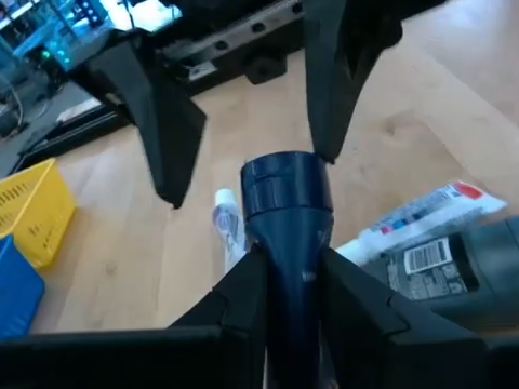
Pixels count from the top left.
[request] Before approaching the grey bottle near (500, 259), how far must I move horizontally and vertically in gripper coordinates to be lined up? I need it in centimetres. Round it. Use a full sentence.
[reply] To line the gripper up with the grey bottle near (500, 259) in its own frame, it should move 9 centimetres to the right and 2 centimetres down.
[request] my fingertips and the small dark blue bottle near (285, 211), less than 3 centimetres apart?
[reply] yep
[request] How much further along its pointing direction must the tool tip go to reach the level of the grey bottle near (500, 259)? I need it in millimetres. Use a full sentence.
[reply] Counting only the direction the gripper points, the grey bottle near (500, 259) is ahead of the jaw tips by 36 millimetres.
